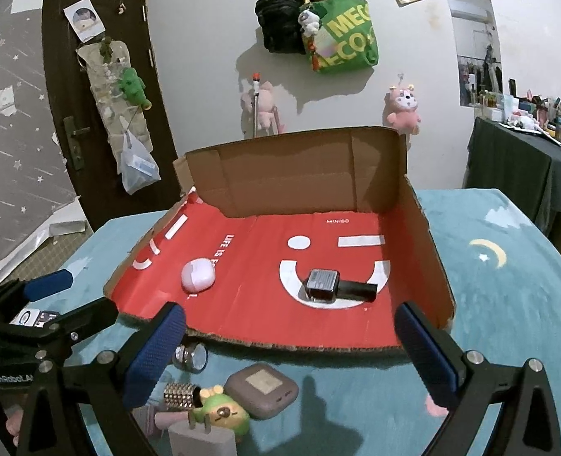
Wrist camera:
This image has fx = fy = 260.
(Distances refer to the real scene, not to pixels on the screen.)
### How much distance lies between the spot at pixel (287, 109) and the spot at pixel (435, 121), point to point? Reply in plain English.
The estimated distance from the spot at pixel (435, 121) to the spot at pixel (287, 109) is 80.6 cm.

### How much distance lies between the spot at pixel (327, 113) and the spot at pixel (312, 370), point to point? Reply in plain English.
The estimated distance from the spot at pixel (312, 370) to the spot at pixel (327, 113) is 127.5 cm.

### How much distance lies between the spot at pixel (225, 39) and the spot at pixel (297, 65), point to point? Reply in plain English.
The estimated distance from the spot at pixel (297, 65) to the spot at pixel (225, 39) is 44.4 cm.

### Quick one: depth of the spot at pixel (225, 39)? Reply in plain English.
The estimated depth of the spot at pixel (225, 39) from the camera is 109.8 cm.

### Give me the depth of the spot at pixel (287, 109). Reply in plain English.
The camera sees the spot at pixel (287, 109) at a depth of 126.7 cm.

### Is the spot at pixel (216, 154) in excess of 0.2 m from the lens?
yes

